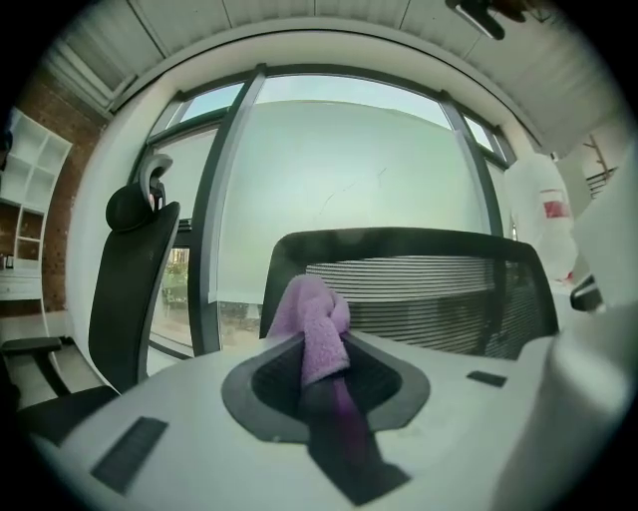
The z-distance from the camera to the cloth at (310, 324) is 9.8 centimeters.
Measured from the camera, the spot at pixel (316, 290) is 11.5 centimeters away.
The spot at pixel (193, 331) has a depth from the camera of 51.8 centimeters.
